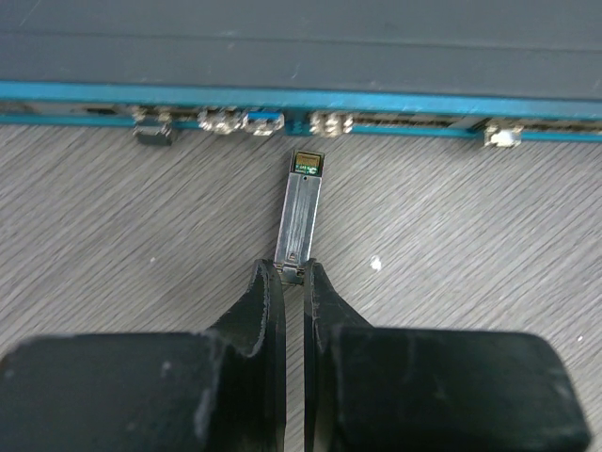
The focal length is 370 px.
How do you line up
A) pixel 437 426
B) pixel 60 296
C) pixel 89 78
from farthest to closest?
pixel 60 296, pixel 89 78, pixel 437 426

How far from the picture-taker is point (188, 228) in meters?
0.159

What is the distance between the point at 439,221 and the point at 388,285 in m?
0.036

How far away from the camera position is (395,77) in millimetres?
118

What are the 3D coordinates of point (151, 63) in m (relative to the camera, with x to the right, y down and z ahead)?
(-0.048, -0.052, 0.117)

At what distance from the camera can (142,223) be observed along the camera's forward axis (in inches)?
6.24

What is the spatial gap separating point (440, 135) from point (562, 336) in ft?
0.341

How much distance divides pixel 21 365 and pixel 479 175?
0.169 meters

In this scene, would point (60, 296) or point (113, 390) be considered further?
point (60, 296)

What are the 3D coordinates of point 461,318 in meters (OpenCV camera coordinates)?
(0.070, 0.040, 0.160)

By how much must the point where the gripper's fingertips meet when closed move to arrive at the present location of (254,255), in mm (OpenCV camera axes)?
(-17, -6, 10)

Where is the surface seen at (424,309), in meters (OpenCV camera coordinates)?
(0.053, 0.035, 0.160)

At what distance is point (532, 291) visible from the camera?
161 millimetres

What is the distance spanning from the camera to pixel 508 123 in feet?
0.455

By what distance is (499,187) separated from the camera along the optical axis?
16.2 centimetres

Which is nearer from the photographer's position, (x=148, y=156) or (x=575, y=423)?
(x=575, y=423)

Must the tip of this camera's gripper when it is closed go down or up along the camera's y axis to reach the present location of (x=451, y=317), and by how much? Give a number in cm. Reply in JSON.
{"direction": "down", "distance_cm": 2.1}

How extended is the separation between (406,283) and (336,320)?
82 millimetres

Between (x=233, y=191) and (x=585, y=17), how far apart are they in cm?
13.9

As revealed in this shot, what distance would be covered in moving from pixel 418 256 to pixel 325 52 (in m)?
0.091

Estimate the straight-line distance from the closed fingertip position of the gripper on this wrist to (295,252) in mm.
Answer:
8

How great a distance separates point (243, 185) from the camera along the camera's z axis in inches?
6.28

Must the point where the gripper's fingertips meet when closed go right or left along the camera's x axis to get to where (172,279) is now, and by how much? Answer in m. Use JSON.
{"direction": "left", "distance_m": 0.052}

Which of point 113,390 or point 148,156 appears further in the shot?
point 148,156

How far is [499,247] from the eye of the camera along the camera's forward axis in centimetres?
16.1

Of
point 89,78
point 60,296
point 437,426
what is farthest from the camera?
point 60,296

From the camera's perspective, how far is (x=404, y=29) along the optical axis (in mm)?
118
